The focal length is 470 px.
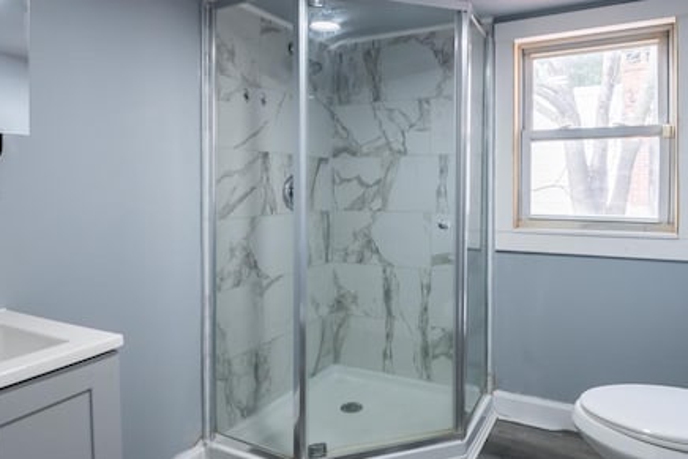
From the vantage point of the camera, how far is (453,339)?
2178 mm

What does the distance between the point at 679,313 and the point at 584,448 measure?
75 centimetres

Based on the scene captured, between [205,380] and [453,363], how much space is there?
1.11 m

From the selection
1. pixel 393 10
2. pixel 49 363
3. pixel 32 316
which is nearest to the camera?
pixel 49 363

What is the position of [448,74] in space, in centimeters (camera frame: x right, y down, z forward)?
(51, -75, 218)

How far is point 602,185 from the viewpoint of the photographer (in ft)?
7.07

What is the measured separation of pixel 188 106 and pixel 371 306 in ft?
4.81

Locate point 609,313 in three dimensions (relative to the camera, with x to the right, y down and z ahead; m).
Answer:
(1.26, 0.39, 2.11)

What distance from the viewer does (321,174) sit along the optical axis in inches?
90.2

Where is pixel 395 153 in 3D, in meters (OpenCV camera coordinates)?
(0.29, -0.42, 2.55)

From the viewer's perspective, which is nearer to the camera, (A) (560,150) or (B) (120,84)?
(B) (120,84)

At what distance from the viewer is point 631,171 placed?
2.08 metres

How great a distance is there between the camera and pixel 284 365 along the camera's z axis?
7.07 feet

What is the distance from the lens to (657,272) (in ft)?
6.51

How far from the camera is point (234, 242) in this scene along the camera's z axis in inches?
86.7

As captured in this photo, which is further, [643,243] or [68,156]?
[643,243]

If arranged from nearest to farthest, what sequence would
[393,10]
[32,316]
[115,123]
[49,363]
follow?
1. [49,363]
2. [32,316]
3. [115,123]
4. [393,10]

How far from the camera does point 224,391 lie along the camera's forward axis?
222cm

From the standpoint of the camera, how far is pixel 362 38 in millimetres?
2375

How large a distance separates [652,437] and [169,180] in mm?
1891

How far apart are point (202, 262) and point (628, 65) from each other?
2178mm

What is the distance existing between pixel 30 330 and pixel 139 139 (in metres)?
0.78

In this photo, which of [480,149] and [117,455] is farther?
[480,149]
